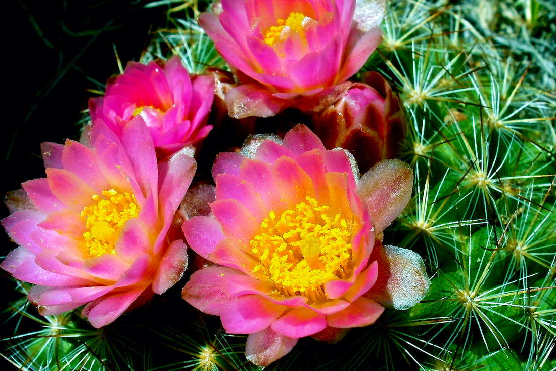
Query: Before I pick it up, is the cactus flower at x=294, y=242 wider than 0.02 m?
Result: yes
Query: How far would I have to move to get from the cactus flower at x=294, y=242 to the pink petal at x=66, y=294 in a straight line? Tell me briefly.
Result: Somewhere around 0.035 m.
